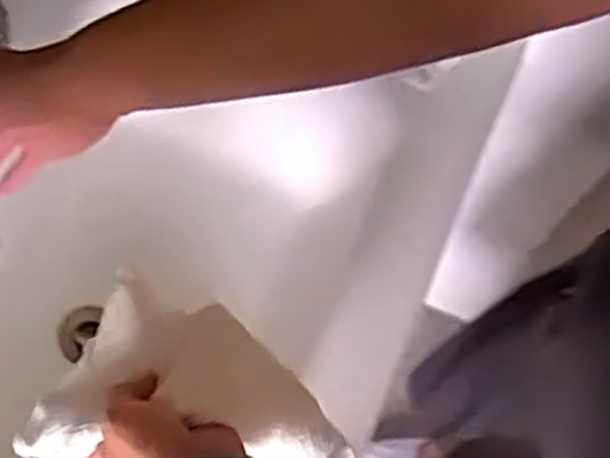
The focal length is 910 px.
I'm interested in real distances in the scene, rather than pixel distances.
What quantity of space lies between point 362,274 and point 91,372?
30.1 cm

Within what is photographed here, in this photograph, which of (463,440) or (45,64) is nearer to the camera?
(45,64)

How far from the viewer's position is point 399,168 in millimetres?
878

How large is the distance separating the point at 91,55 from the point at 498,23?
22.4cm

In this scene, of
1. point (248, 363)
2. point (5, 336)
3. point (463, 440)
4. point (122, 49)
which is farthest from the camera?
point (5, 336)

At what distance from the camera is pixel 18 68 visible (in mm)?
530

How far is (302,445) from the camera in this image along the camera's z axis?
625mm

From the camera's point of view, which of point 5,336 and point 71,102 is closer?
point 71,102

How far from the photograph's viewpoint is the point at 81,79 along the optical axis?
1.739 ft

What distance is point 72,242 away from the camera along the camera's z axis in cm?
85.4

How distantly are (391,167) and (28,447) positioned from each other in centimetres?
43.4

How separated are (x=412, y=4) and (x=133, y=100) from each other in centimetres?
17.1

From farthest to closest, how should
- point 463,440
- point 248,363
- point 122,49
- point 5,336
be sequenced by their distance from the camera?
point 5,336 → point 463,440 → point 248,363 → point 122,49

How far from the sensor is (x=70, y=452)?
0.58m

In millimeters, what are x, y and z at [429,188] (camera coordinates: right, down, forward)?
(113, -35, 859)

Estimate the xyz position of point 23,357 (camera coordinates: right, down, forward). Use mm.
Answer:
(-268, 122, 846)

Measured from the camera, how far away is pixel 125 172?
2.804 ft

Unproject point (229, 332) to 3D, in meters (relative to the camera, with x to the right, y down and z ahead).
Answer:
(-0.053, 0.073, 0.637)

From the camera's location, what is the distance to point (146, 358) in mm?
607

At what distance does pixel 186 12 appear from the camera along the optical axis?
1.716 ft

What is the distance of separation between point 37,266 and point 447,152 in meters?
0.40

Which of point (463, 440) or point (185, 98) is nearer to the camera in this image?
point (185, 98)

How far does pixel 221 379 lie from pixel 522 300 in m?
0.20
